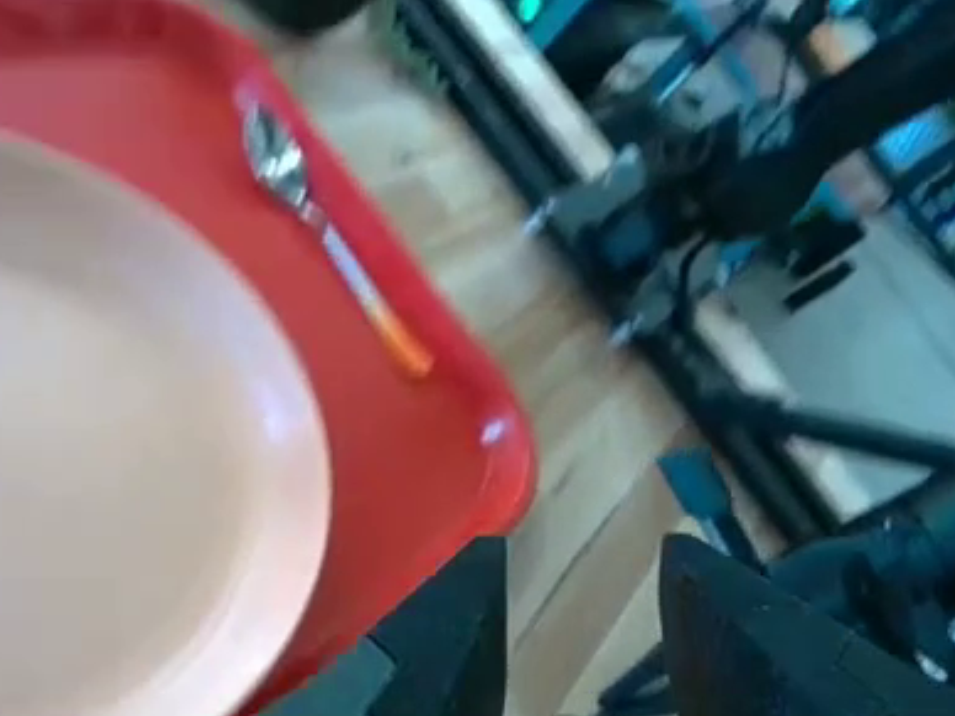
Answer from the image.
Should the camera swing right or left to carry the spoon at (x=276, y=158) away from the centre of the view? right
If I crop the image to keep only what lies left of the gripper, will the spoon at (x=276, y=158) still be in the crop? yes
